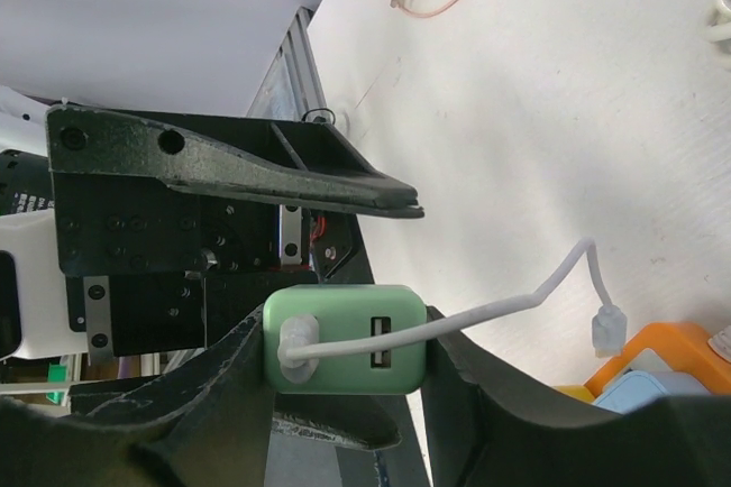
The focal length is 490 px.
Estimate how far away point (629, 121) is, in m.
0.274
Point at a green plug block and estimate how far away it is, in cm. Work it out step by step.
Pixel: (355, 310)
Endpoints: (344, 285), (344, 393)
Apparent size = 393 - 285 = 108 px
Actual size ≈ 2.7 cm
Depth = focal length × actual size / apparent size = 490 × 2.7 / 108 = 12.2 cm
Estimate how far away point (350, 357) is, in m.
0.119
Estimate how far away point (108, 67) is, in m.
0.702
